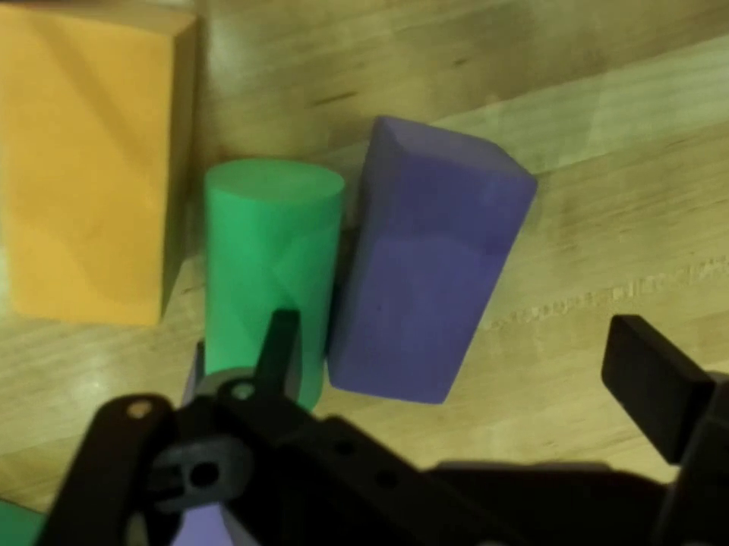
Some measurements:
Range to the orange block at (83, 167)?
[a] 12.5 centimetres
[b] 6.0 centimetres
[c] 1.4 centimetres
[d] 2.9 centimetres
a

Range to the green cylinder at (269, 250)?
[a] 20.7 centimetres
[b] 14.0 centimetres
b

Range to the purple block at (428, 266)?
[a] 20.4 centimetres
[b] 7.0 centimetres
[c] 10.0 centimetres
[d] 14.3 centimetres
d

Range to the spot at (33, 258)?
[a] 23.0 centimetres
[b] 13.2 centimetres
b

